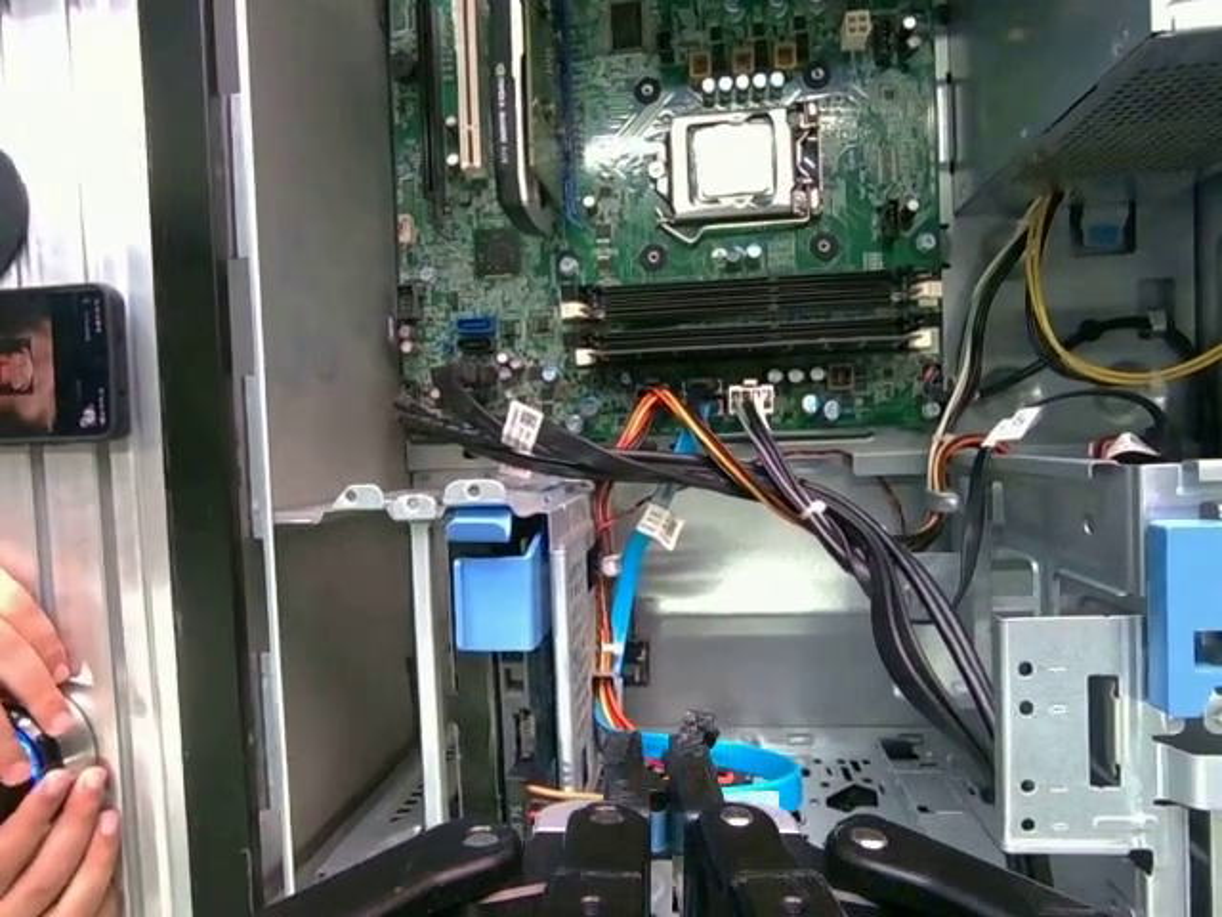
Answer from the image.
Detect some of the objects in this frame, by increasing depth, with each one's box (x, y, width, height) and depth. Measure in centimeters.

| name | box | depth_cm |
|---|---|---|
| green motherboard | [390, 0, 553, 439] | 34.5 |
| black smartphone | [0, 285, 130, 160] | 38.4 |

